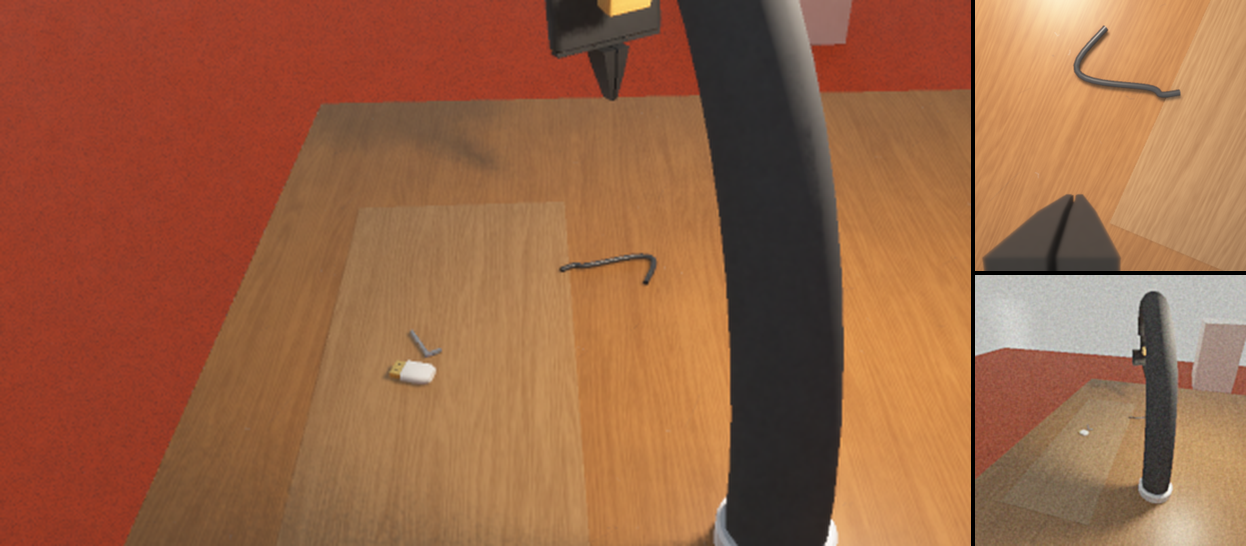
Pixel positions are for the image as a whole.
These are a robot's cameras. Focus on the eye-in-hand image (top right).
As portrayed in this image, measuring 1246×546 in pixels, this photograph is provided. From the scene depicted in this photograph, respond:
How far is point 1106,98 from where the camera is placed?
10.99 inches

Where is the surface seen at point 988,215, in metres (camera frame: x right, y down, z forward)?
(-0.130, 0.085, 0.294)

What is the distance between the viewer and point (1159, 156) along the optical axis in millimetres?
286

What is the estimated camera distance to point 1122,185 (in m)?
0.291

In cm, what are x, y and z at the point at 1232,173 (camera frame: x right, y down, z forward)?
(12.1, 3.8, 29.0)

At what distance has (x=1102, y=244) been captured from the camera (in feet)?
0.215

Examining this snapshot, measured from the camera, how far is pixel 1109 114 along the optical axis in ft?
0.923

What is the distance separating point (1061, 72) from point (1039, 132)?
64 millimetres

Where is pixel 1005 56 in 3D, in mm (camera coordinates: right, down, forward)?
(-103, -78, 272)

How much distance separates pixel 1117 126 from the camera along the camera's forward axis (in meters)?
0.283

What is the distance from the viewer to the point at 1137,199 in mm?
292

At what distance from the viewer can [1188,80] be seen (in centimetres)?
27.6

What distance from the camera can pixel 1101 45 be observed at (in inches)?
10.71
